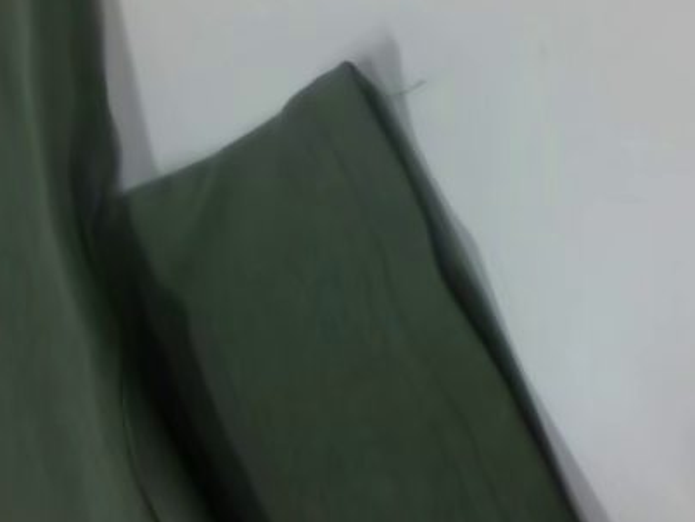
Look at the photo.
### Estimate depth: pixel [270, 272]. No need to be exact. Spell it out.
Two hundred fifty-eight millimetres.

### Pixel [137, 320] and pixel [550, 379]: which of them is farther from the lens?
Pixel [137, 320].

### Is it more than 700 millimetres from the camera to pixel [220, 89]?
No.

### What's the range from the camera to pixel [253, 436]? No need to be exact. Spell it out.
Two hundred fifty-seven millimetres.

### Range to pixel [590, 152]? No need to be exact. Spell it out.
Two hundred thirteen millimetres.

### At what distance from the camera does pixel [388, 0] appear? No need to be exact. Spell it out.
Two hundred forty-five millimetres.

